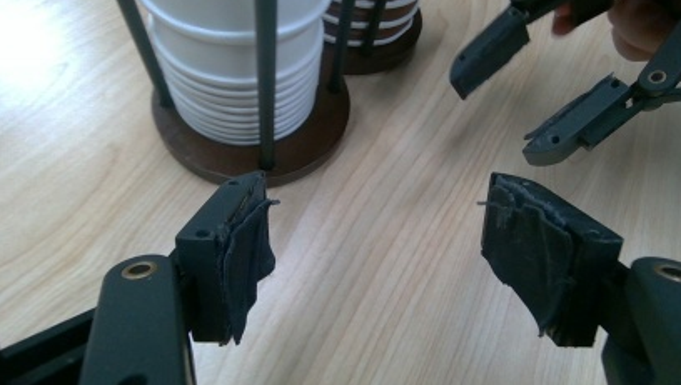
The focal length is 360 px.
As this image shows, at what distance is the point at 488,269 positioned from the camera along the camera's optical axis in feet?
0.617

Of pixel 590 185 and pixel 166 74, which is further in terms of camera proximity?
pixel 590 185

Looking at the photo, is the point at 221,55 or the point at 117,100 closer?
the point at 221,55

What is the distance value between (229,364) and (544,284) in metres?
0.128

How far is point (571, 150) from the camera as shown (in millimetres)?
148

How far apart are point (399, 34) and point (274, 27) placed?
148mm

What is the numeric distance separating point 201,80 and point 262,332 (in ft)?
0.361

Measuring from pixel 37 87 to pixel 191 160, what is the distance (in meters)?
0.102

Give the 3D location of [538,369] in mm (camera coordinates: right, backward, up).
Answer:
(93, -169, -83)

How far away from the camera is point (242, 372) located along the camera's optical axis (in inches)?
5.90

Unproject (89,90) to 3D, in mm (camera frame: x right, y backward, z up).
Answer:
(-140, -200, 57)

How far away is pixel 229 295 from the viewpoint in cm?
7.5

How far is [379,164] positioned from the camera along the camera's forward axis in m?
0.207

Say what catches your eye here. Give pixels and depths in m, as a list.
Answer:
- white cups (229, 67): 0.142 m

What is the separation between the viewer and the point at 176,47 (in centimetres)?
14.2

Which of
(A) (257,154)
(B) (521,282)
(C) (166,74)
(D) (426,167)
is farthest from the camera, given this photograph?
(D) (426,167)

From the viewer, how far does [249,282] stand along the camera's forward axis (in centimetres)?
8.5

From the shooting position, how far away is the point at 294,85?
0.540 ft
